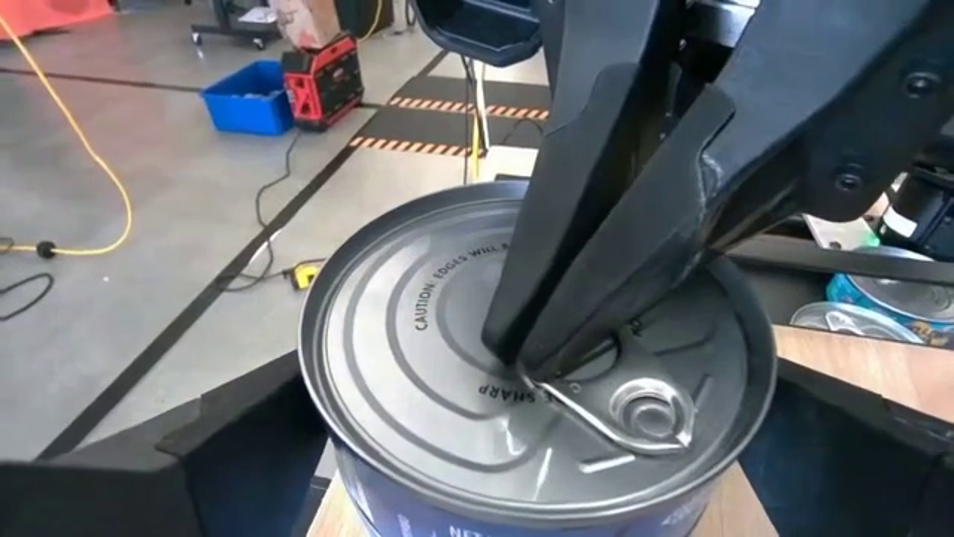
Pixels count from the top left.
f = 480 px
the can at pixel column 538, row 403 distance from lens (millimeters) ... 83
